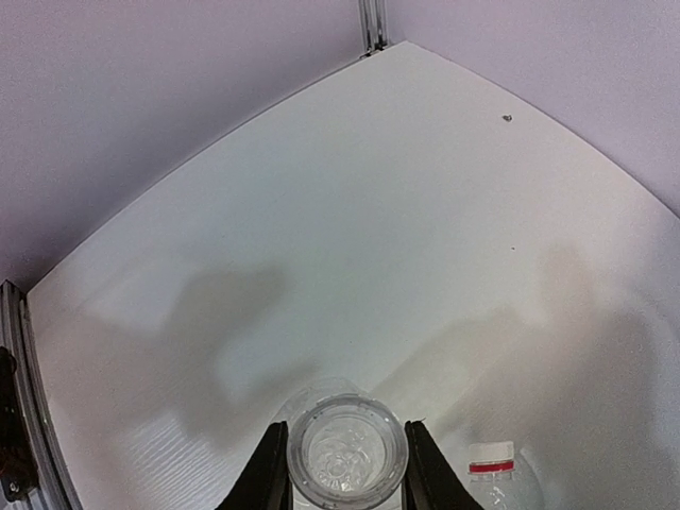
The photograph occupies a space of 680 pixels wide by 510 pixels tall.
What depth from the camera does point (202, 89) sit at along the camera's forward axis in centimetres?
44.6

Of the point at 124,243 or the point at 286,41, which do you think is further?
the point at 286,41

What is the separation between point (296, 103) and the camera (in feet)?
1.517

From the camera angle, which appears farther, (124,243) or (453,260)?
(124,243)

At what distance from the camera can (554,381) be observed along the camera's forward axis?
0.818 feet

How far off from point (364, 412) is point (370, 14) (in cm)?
62.2

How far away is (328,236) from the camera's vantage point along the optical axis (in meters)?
0.348

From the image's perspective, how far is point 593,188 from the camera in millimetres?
334

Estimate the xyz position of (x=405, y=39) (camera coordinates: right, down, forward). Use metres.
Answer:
(0.104, -0.351, 0.519)

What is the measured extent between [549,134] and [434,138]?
0.152 meters

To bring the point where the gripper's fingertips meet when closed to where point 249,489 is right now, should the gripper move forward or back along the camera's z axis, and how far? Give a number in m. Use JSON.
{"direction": "back", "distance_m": 0.032}

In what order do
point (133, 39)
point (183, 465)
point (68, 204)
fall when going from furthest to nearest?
point (68, 204)
point (133, 39)
point (183, 465)

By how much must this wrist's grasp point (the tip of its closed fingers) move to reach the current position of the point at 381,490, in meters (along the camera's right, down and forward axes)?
(0.008, 0.000, -0.024)

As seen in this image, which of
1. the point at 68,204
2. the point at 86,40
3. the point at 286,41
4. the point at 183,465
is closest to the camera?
the point at 183,465

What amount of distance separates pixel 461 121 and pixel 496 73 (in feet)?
0.357

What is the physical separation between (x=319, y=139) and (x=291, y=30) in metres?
0.210

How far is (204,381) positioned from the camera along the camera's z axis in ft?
0.952

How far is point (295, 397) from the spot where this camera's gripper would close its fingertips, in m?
0.196

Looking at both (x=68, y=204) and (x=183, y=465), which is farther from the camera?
(x=68, y=204)

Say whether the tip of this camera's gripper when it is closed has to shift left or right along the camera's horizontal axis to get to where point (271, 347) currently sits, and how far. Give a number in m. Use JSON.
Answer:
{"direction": "left", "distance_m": 0.061}

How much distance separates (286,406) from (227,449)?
0.209 feet

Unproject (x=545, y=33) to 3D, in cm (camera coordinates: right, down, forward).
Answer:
(23.6, -25.4, 31.9)

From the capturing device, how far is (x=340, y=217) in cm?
35.7

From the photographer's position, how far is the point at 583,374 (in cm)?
24.6

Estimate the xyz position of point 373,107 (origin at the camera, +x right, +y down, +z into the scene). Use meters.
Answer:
(0.041, -0.186, 0.438)

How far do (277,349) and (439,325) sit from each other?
137 millimetres

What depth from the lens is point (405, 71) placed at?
0.473m
